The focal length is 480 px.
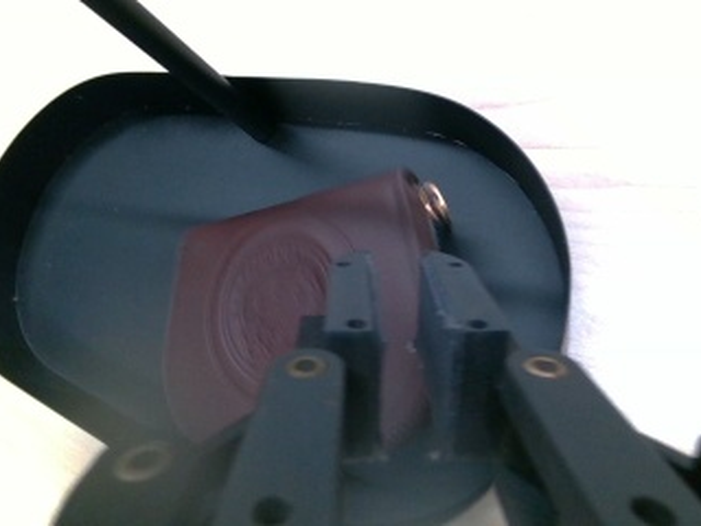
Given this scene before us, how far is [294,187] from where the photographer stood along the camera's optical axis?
0.207m

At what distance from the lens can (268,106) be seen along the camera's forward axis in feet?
0.692

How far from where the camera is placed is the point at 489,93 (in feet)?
0.610

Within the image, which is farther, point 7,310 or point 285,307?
point 7,310

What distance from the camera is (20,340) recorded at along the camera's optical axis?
0.819 ft

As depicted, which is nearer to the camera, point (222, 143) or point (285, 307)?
point (285, 307)

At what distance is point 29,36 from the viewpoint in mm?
355

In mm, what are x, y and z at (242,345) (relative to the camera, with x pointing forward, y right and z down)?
(161, -37, 28)

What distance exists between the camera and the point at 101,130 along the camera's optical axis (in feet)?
0.906

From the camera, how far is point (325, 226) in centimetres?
16.0

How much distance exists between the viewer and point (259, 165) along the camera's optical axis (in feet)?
0.720

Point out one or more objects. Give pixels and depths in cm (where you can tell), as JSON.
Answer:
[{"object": "small metal ring", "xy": [432, 202]}, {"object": "pouch", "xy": [263, 296], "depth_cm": 16.2}, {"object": "thin black post", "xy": [176, 66], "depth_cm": 17.5}]

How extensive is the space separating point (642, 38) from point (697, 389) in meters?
0.121

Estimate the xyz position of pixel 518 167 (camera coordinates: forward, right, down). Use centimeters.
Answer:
(15.8, 5.6, -3.2)

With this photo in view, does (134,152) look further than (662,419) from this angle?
Yes

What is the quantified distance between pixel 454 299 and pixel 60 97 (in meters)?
0.258

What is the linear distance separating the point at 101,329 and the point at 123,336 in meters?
0.016

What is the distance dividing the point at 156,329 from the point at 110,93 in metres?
0.131
